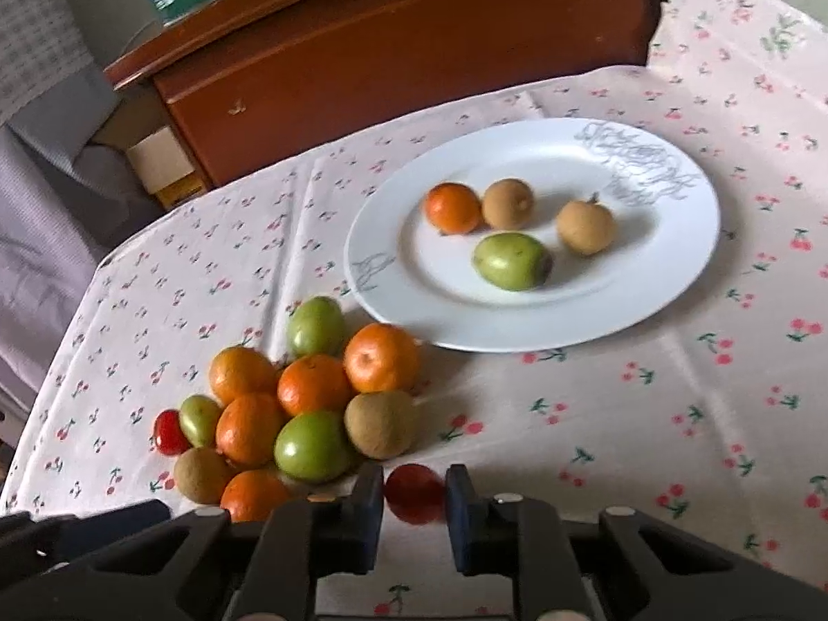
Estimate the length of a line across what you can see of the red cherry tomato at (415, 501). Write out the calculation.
Real size ≈ 1.8 cm
Edges: (415, 463), (415, 525)
Size in pixels = 525 − 463 = 62 px
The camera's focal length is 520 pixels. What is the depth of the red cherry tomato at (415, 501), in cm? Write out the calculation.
Depth = focal length × real size ÷ size in pixels = 520 × 1.8 ÷ 62 = 15.1 cm
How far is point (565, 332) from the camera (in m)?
0.204
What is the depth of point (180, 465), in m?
0.210
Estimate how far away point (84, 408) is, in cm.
30.7
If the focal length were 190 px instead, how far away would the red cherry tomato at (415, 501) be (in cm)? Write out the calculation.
Depth = focal length × real size ÷ size in pixels = 190 × 1.8 ÷ 62 = 5.5 cm
